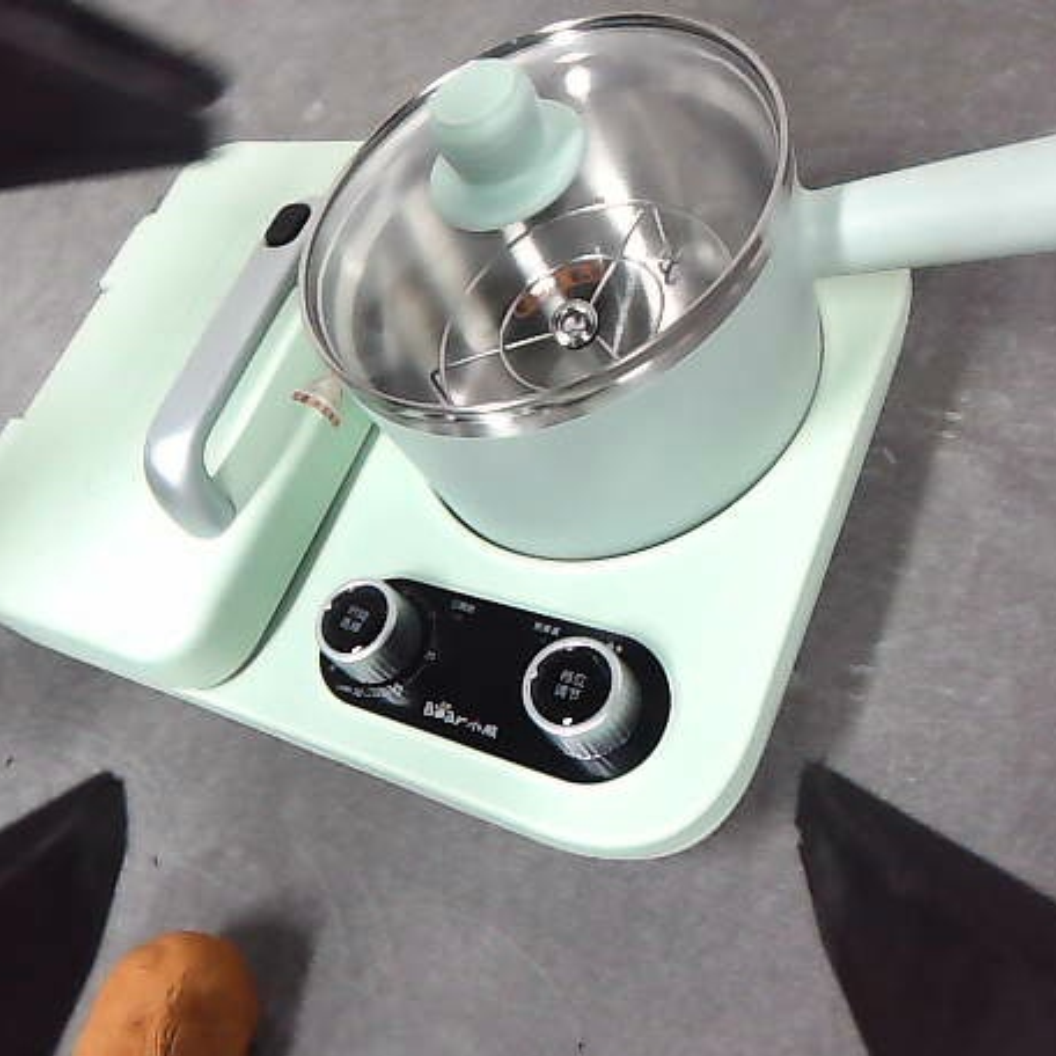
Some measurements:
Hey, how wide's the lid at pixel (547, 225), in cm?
10.2 centimeters
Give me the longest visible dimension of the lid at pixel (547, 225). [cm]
15.4 centimeters
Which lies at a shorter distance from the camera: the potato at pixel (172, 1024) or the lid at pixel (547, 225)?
the lid
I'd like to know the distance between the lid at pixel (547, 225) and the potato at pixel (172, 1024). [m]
0.284 meters
